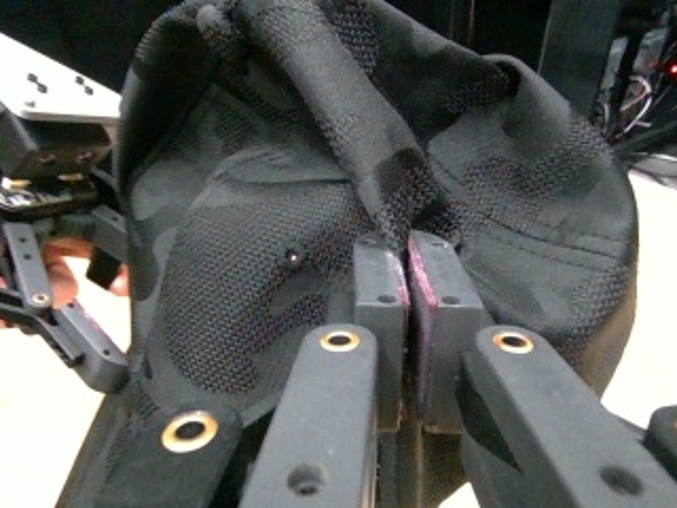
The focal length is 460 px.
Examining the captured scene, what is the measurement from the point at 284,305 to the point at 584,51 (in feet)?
5.55

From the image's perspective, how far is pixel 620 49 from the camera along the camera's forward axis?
5.079 feet

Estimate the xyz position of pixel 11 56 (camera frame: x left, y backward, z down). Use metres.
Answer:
(0.145, -0.210, -0.088)

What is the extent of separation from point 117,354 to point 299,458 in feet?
0.55

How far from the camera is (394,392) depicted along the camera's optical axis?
0.08m

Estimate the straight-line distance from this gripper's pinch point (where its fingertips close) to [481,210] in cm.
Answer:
3.5

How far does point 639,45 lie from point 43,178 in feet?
6.45

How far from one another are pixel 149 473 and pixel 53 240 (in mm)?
230

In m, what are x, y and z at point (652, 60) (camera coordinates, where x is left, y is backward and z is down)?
(-1.165, -1.636, -0.718)

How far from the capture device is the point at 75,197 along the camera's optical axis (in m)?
0.24

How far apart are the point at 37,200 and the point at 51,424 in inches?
6.65

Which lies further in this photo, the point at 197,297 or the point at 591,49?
the point at 591,49

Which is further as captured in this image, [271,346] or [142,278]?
[142,278]

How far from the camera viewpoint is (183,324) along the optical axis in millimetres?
122

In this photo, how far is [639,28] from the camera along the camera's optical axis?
1.56m

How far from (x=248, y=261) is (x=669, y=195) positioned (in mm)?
469

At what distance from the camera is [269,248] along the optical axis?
11.1 centimetres

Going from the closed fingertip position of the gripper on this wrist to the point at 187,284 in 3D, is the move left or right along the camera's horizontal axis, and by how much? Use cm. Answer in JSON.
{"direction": "left", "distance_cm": 5.4}

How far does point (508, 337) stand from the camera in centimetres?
7.1

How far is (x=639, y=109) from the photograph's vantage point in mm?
1698

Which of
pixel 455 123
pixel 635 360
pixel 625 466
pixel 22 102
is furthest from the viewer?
pixel 635 360

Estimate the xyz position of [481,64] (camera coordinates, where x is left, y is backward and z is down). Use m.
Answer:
(-0.042, -0.132, -0.055)

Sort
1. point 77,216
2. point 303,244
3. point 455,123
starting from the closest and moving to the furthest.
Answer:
point 303,244 < point 455,123 < point 77,216

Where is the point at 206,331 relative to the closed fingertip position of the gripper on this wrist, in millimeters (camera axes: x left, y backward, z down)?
(47, -3, 13)

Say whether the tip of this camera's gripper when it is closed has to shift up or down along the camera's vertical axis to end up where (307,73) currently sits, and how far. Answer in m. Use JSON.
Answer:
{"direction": "up", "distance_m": 0.049}

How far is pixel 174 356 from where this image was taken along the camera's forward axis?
0.395ft

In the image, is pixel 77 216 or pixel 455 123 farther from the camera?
pixel 77 216
